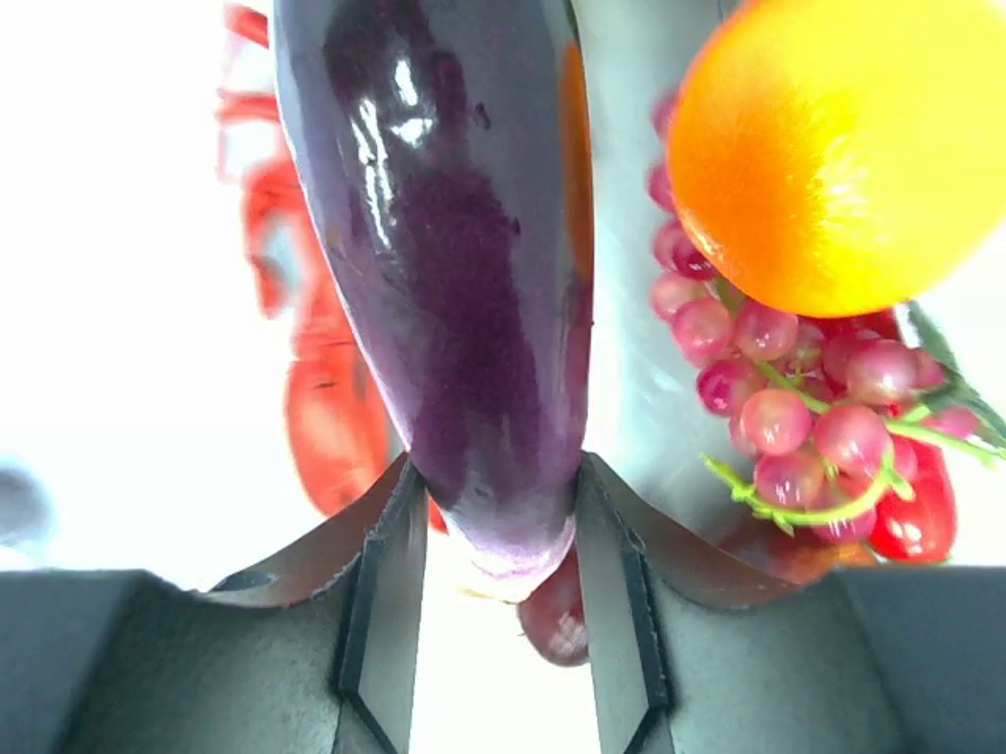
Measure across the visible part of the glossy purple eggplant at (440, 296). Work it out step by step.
Real span ≈ 3.9 cm
Edge pixels: (343, 303), (592, 286)
Apparent span = √((592 − 343)² + (303 − 286)²) = 250 px
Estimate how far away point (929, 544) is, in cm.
19.1
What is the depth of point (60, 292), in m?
0.308
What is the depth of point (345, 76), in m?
0.067
